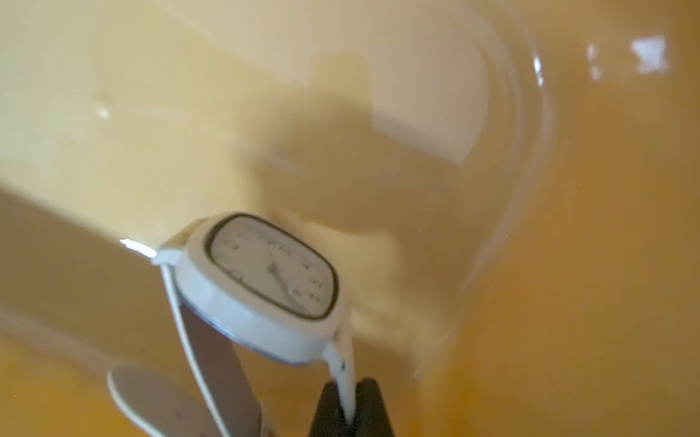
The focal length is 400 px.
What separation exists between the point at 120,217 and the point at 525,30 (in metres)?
0.123

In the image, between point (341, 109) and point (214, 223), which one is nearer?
point (214, 223)

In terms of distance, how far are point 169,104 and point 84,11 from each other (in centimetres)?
2.9

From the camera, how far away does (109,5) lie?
0.321ft

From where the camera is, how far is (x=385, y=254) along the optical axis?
0.123 metres

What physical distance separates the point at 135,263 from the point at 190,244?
6.0 centimetres

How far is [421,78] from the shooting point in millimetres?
104

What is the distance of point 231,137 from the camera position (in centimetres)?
10.9

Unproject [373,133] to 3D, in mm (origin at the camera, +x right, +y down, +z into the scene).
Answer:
(6, -22, 110)

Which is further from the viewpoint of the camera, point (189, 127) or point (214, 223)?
point (189, 127)

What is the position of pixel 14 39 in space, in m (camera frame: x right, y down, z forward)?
(-0.086, -0.043, 0.101)

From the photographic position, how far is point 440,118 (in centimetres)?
10.9

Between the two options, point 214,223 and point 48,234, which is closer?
point 214,223

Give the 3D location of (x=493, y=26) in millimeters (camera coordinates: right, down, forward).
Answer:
(37, -47, 100)

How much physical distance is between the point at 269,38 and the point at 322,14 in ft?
0.048

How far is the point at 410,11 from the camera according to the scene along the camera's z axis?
0.098 m

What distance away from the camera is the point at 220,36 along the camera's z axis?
10.0 centimetres

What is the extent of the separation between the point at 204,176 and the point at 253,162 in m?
0.015

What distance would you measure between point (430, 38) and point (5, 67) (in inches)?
4.35

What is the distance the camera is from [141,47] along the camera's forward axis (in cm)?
10.1

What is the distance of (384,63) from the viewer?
10.3cm
